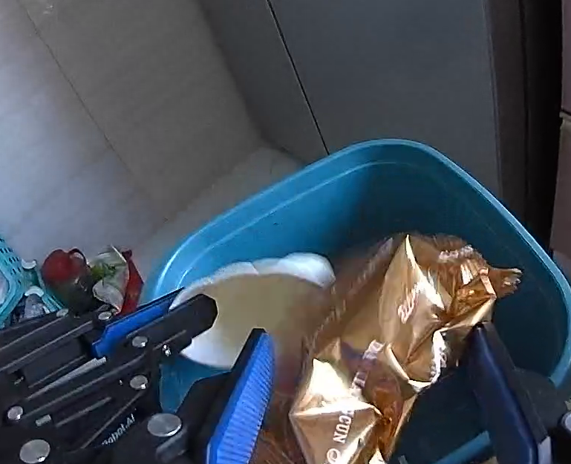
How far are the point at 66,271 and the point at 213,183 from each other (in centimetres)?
55.3

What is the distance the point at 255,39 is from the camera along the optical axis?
100.2 cm

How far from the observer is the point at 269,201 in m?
0.281

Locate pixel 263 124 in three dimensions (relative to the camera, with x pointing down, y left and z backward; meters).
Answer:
(-0.328, 0.071, -1.375)

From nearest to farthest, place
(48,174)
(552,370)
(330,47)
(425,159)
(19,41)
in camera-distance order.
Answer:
(552,370) → (425,159) → (330,47) → (19,41) → (48,174)

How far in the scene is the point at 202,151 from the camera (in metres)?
1.403

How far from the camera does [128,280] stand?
1328 millimetres

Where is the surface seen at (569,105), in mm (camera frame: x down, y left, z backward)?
(-178, -385, -523)

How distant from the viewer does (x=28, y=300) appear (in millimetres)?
1088

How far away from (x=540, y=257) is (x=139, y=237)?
54.41 inches

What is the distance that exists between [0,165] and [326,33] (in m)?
0.938

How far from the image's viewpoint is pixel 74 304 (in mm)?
1227

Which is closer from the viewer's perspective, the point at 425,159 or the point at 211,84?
the point at 425,159

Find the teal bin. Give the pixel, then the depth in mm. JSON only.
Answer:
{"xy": [550, 305], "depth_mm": 175}

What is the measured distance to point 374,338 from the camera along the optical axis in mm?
119

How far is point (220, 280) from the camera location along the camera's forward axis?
20.5 cm

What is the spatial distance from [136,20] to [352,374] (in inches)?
48.47

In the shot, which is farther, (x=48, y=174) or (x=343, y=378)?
(x=48, y=174)
